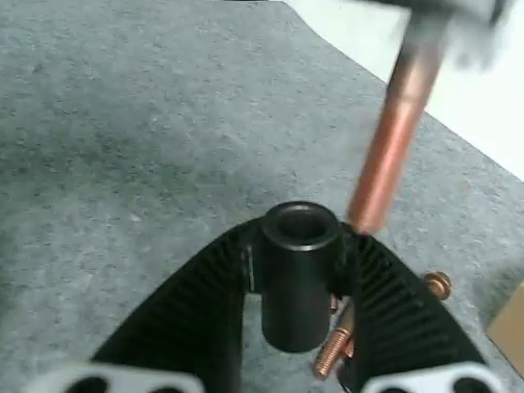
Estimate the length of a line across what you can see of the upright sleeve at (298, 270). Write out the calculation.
True size: about 4.0 cm
Edges: (298, 201), (298, 352)
Size in pixels = 352 - 201 = 151 px
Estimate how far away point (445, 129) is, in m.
0.553
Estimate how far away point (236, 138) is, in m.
0.414
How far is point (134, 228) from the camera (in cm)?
29.7
